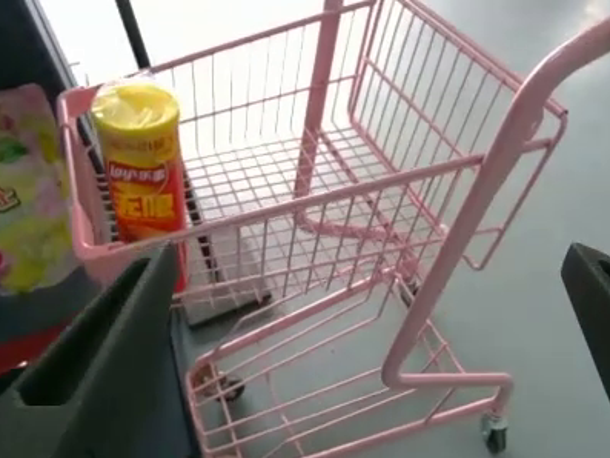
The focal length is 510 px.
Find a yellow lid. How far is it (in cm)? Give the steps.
Location: (134, 108)
Endpoints: (91, 108), (177, 108)
Apparent size = 177 − 91 = 86 px
True size ≈ 6.4 cm
Depth = focal length × true size / apparent size = 510 × 6.4 / 86 = 38.0 cm
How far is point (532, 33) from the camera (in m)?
2.293
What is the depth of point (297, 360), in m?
1.154
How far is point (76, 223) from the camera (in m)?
0.445
